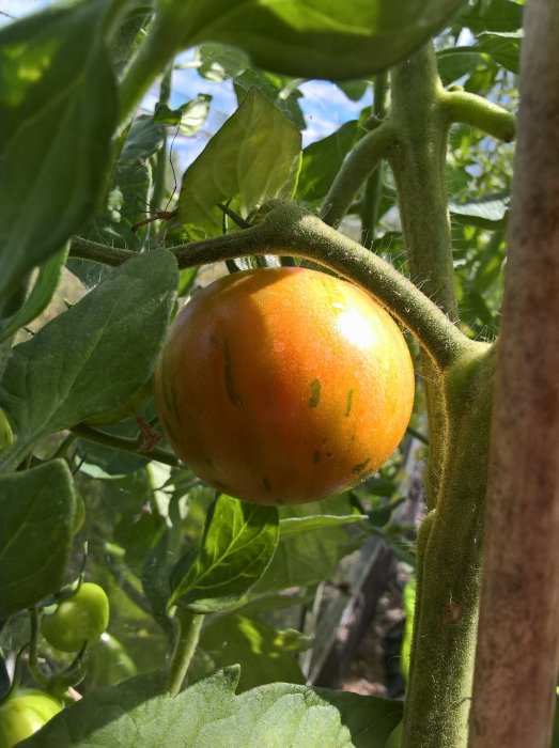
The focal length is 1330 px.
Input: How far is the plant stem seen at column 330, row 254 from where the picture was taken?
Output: 310 millimetres.
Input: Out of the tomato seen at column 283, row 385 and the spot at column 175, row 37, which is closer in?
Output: The spot at column 175, row 37.
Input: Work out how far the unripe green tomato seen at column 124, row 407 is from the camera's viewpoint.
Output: 367 millimetres.
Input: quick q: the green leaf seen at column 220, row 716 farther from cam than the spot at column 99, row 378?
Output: Yes.
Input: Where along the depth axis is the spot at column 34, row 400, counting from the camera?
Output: 293 millimetres.
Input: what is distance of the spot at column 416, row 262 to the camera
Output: 373 millimetres.
